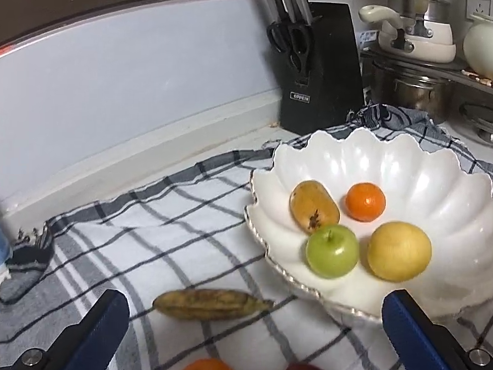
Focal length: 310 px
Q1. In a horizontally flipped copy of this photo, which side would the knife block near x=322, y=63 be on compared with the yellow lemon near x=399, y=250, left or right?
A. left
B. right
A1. B

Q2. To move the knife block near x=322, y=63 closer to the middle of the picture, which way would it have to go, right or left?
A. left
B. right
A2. A

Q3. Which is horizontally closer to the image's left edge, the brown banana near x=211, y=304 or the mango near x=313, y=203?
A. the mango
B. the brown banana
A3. B

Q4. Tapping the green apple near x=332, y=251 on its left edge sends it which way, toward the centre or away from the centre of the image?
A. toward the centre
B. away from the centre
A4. B

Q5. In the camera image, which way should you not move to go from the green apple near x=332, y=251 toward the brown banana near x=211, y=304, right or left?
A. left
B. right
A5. B

